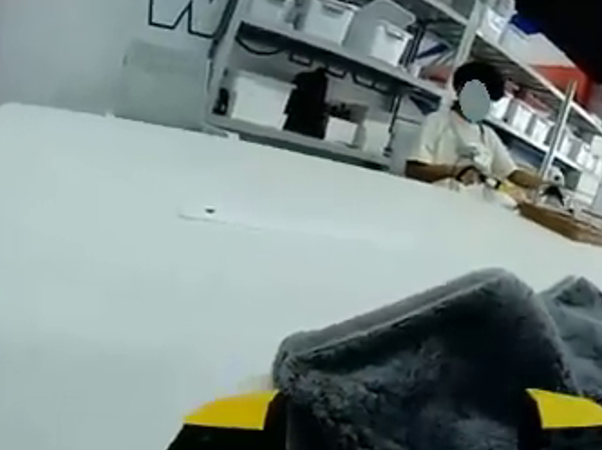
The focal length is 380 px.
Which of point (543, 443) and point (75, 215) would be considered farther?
point (75, 215)

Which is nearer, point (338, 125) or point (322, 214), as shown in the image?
point (322, 214)

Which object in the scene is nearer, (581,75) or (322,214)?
(322,214)

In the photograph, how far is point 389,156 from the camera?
2512 mm

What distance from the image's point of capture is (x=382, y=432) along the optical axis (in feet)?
0.358

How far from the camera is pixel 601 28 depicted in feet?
8.753

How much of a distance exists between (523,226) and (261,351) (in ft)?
3.247

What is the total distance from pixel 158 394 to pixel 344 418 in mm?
84

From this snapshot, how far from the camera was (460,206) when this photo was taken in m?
0.940

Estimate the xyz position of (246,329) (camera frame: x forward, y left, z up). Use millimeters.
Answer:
(211, 33, -59)

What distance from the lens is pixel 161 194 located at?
1.308 feet

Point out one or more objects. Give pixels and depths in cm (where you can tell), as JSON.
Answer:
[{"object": "white bench", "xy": [28, 264]}, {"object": "grey towel", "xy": [507, 418], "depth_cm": 11.4}, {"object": "person", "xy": [465, 129]}, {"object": "shelves", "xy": [346, 55], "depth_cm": 200.4}]

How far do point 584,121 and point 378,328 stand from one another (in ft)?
14.511

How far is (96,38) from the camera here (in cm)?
188.1

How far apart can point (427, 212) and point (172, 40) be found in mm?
2074

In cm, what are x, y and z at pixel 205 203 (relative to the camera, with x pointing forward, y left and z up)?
(41.1, 10.6, 2.3)

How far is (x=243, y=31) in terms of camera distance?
2212 mm

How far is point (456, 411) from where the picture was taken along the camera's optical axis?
117mm
